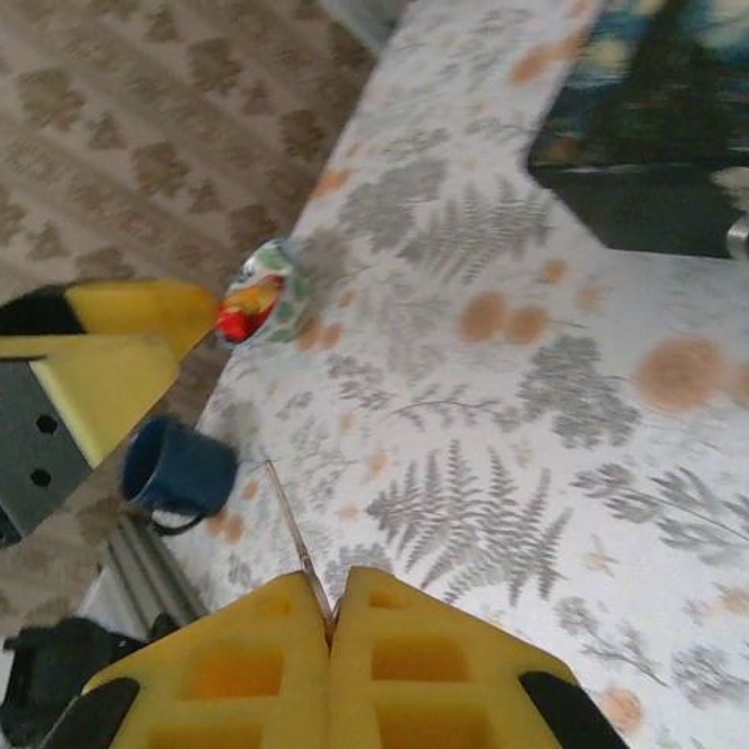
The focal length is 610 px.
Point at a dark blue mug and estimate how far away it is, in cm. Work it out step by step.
Position in the image: (178, 472)
Endpoints: (152, 526), (199, 432)
Apparent size = √((199 - 152)² + (526 - 432)²) = 105 px
True size ≈ 10.0 cm
Distance = focal length × true size / apparent size = 610 × 10.0 / 105 = 58.1 cm
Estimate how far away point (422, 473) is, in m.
0.418
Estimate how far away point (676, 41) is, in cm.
28.5
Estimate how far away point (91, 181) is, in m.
0.694
